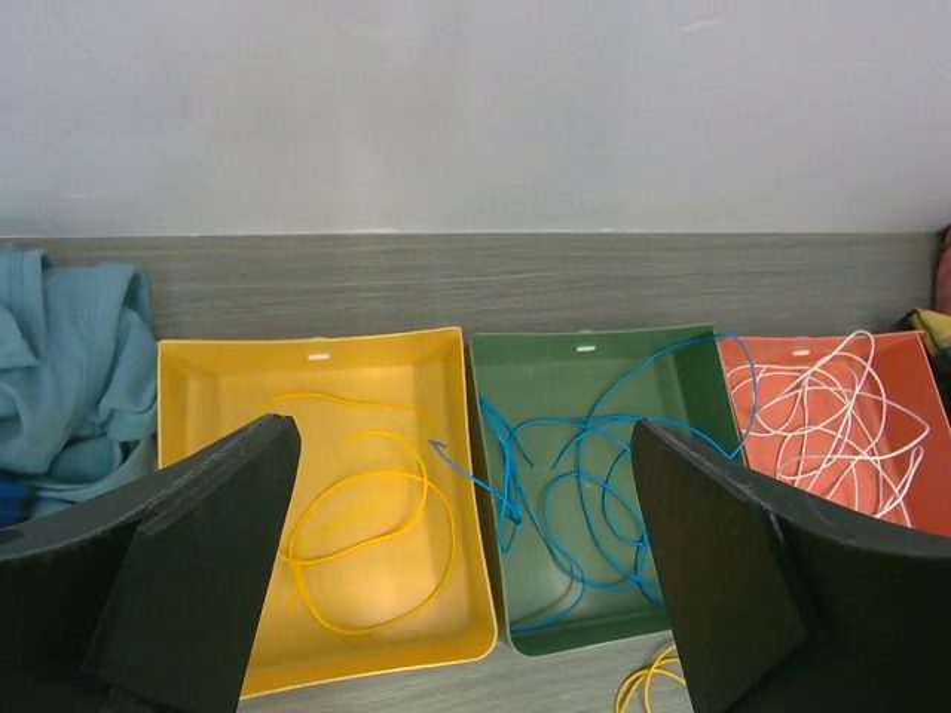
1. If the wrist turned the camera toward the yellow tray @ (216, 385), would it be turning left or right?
left
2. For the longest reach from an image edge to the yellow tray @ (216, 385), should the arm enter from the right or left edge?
right
